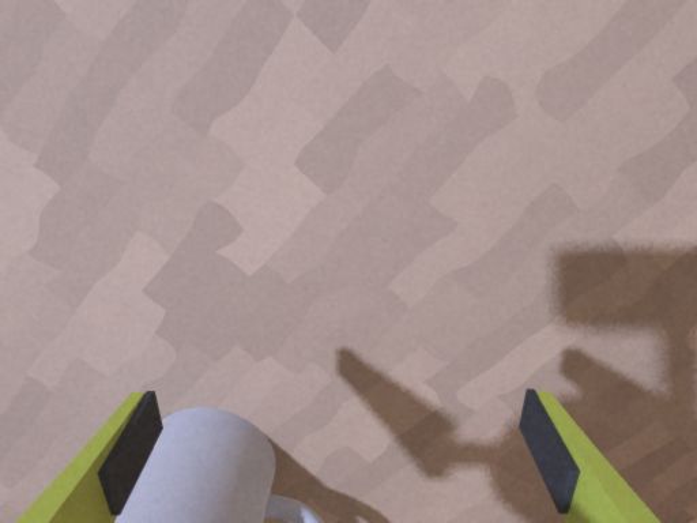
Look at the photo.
How much more must the gripper move forward for its fingers to be level with the spot at pixel [219, 64]?
A. 0.16m B. 0.05m C. 0.29m D. 0.09m
D
need to line the fingers up with the spot at pixel [503, 61], which way, left or right?
A. left B. right
B
Compute the distance from the fingertips to the spot at pixel [361, 75].
A. 0.12m B. 0.19m
A
how far to strafe and how far to raise or lower to aim at the spot at pixel [219, 64]
A. left by 0.05m, up by 0.08m B. right by 0.05m, up by 0.08m C. right by 0.05m, down by 0.08m D. left by 0.05m, down by 0.08m
A
